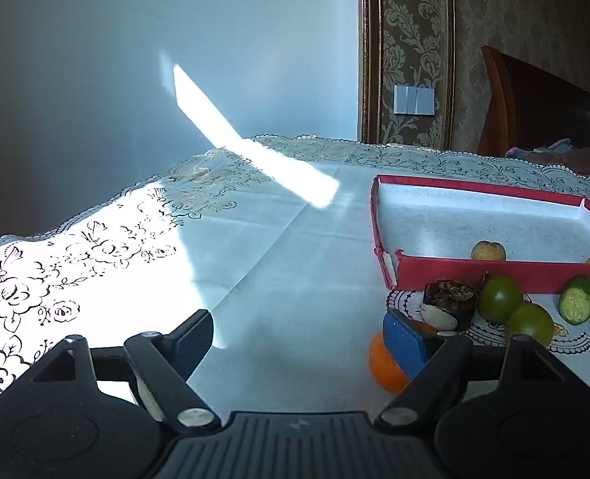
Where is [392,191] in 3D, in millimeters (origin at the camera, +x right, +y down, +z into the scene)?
(114, -56, 395)

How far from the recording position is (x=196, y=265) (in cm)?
28.2

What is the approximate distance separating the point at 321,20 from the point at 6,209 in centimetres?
101.0

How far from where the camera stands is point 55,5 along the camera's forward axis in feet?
1.81

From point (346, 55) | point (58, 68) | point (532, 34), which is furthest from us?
point (532, 34)

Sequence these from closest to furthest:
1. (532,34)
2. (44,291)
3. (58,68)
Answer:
(44,291) < (58,68) < (532,34)

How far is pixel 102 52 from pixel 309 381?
2.849 feet

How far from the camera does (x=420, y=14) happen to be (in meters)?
0.87

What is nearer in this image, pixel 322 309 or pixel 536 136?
pixel 322 309

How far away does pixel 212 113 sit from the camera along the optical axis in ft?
2.79

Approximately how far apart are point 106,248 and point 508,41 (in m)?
1.65

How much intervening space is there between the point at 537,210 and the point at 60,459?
1.613 ft

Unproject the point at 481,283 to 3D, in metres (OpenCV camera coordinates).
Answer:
(0.134, 0.033, 0.225)

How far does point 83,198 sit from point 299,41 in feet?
2.36

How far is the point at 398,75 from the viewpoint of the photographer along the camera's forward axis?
0.93 m

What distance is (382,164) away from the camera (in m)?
0.59

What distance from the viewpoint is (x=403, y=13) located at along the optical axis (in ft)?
2.78

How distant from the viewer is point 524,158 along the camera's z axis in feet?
3.52

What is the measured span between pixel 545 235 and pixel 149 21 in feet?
2.99

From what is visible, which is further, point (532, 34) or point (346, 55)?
point (532, 34)

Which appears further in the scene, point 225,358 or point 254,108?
point 254,108

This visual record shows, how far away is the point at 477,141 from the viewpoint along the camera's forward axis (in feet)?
4.08

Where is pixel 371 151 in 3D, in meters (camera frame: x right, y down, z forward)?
(0.155, -0.180, 0.681)
